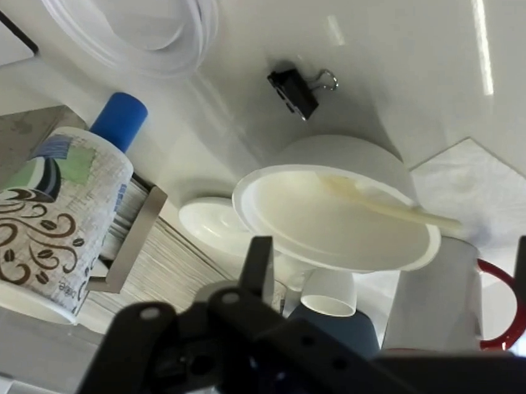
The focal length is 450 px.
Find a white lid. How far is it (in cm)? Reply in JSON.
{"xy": [137, 13], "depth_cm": 24.9}
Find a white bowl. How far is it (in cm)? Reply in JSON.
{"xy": [329, 233], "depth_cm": 37.5}
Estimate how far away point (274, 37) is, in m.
0.27
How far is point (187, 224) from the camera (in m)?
0.48
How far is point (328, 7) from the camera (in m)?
0.24
